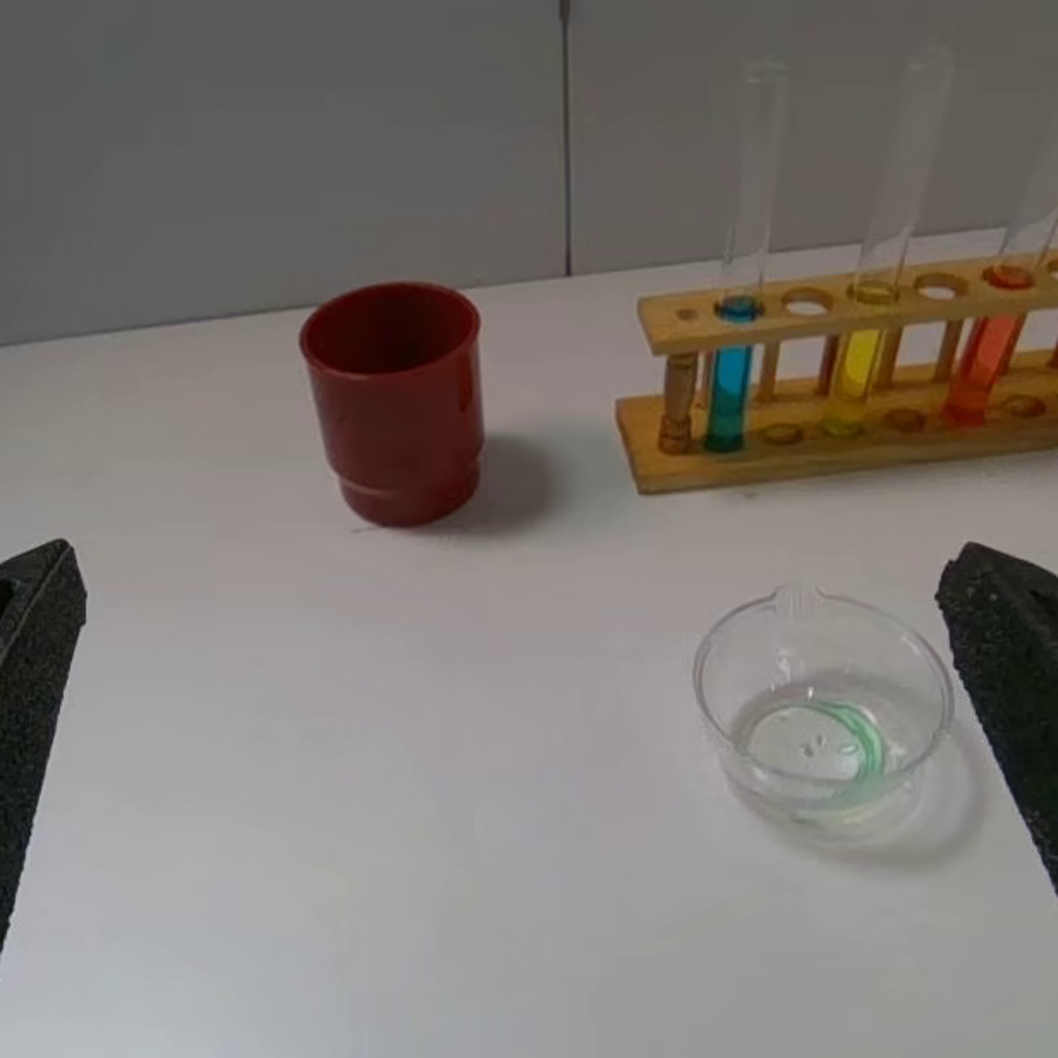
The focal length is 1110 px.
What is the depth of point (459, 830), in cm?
41.5
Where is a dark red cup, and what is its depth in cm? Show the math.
Location: (390, 337)
Edges: (386, 283), (397, 525)
Span in the image = √((397 - 386)² + (525 - 283)²) = 242 px
Actual span ≈ 11.5 cm
Depth = focal length · actual span / span in the image = 1110 · 11.5 / 242 = 52.7 cm
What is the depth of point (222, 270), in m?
0.680
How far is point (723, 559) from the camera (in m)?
0.499
